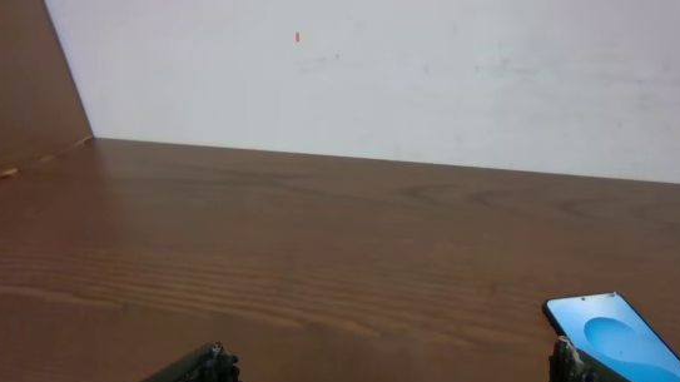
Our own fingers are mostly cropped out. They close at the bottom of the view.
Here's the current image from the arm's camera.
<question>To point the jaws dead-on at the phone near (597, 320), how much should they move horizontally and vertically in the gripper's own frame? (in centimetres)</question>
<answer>16.3 centimetres to the right, 14.0 centimetres down</answer>
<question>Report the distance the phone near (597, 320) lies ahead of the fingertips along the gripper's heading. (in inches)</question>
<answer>7.5 inches</answer>
